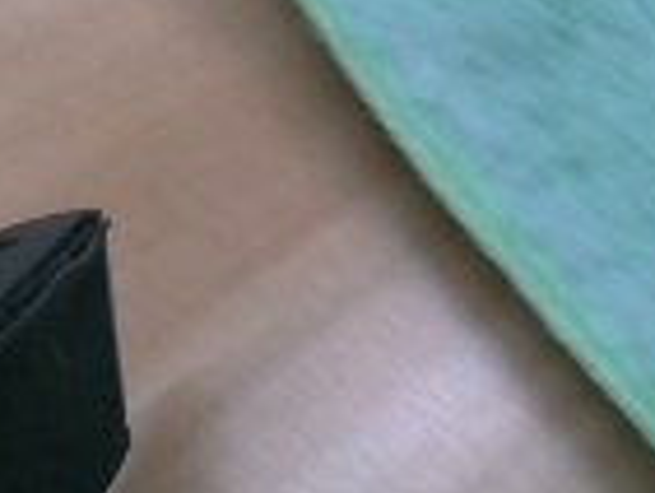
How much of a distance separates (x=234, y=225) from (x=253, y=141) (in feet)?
0.041

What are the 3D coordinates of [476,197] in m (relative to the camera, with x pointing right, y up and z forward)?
(0.017, 0.005, 0.112)

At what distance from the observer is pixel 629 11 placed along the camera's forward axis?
0.415ft

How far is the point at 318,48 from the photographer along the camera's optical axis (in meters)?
0.134

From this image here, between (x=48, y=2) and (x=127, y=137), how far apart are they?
0.027 m

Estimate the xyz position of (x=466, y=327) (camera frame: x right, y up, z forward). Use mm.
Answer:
(17, -10, 117)

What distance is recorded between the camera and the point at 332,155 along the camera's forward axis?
130mm

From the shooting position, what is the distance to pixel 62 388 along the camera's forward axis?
3.34 inches

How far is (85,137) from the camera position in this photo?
0.442 feet

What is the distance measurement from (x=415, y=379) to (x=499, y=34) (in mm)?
44

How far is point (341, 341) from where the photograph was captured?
0.117m

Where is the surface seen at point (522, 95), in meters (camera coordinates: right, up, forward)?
(0.024, 0.018, 0.120)

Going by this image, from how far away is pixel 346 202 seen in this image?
0.127 meters

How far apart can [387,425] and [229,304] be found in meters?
0.024

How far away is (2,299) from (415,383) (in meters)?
0.050

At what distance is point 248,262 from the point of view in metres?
0.124

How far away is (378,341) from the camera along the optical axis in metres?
0.117

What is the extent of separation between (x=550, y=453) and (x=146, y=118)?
0.067m
